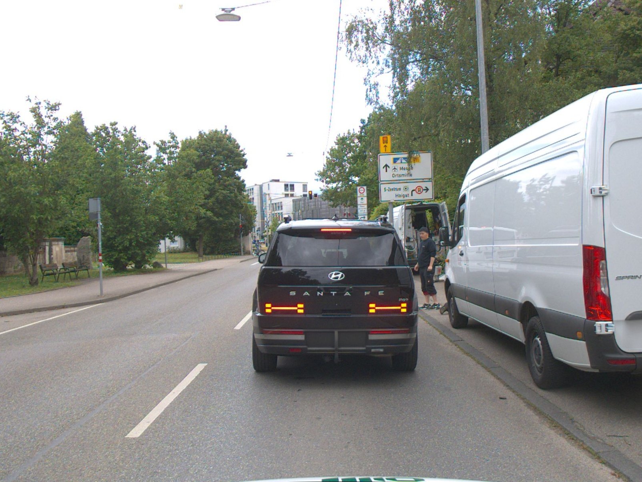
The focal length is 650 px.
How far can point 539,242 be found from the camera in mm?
6391

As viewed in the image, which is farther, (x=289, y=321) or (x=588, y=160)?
(x=289, y=321)

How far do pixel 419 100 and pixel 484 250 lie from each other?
18869mm

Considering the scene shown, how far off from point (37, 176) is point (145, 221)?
11.0 m

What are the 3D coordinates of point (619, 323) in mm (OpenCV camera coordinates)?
(2321, 613, 4974)

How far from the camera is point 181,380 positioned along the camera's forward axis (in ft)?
23.0

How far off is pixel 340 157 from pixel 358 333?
5692cm

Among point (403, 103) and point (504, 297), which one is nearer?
point (504, 297)

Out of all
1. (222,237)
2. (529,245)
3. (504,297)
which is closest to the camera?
(529,245)

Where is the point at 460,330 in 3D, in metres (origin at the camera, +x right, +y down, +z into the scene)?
(2.25, 1.37, 10.40)

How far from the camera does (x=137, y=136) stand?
3338 cm

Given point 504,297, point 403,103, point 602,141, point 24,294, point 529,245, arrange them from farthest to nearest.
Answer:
point 403,103 → point 24,294 → point 504,297 → point 529,245 → point 602,141

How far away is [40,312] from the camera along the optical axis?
676 inches

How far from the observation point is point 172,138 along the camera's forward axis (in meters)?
35.8

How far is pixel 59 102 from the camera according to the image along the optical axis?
22.6m

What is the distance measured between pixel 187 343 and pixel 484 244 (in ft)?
14.7

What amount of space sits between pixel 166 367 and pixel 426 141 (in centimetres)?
2052

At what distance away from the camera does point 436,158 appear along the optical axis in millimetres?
26190

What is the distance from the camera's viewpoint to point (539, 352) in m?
6.63

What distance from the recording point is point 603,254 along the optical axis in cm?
502

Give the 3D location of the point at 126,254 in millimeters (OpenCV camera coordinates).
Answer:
(-10063, 665, 33862)

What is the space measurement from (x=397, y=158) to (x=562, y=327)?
735 inches

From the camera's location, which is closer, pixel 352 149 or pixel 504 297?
pixel 504 297
